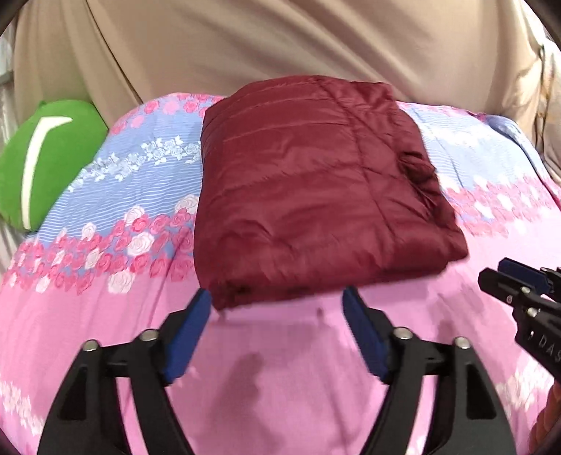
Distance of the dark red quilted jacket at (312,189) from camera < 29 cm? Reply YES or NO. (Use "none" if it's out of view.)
YES
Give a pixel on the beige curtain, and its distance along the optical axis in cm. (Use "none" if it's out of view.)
(276,39), 33.8 cm
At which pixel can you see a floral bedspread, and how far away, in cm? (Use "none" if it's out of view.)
(137,197), 28.3 cm
